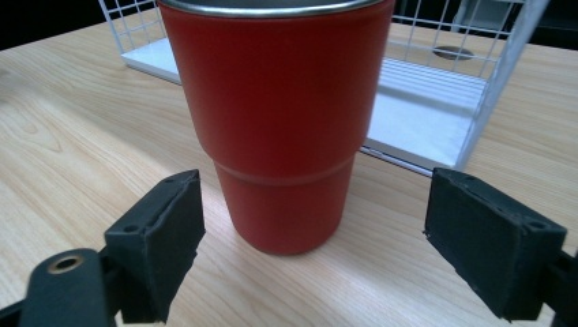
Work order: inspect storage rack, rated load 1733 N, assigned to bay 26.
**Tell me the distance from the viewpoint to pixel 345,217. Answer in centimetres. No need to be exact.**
19 centimeters from the camera.

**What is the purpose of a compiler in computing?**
A compiler translates source code written in a programming language into another form, typically machine code.

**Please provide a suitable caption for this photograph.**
A red tumbler stands between the black jaws of a gripper.

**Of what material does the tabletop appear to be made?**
Light-coloured wood or wood laminate

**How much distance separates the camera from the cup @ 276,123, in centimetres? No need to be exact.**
Close to 10 centimeters.

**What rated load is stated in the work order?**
1733 N

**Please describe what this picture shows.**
The picture shows a red tumbler with a silver rim on a wood-grain surface, with black gripper jaws on either side and a white wire rack behind it.

